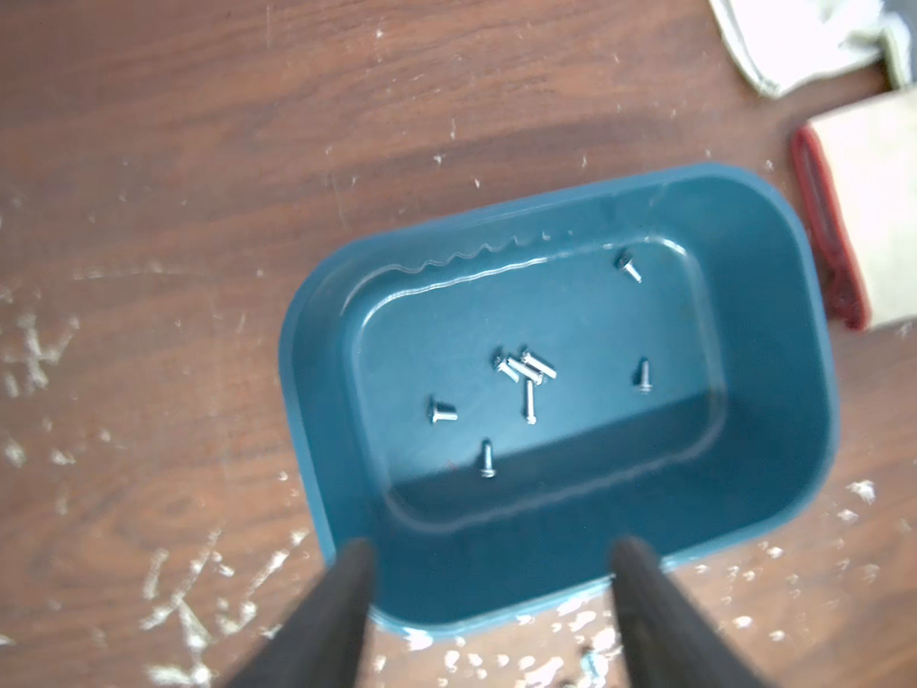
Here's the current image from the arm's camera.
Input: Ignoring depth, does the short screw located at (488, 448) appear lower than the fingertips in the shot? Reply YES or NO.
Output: NO
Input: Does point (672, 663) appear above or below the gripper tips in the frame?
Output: below
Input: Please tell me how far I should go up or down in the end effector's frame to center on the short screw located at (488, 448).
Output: down 68 mm
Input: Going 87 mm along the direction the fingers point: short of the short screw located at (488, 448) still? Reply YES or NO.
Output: YES
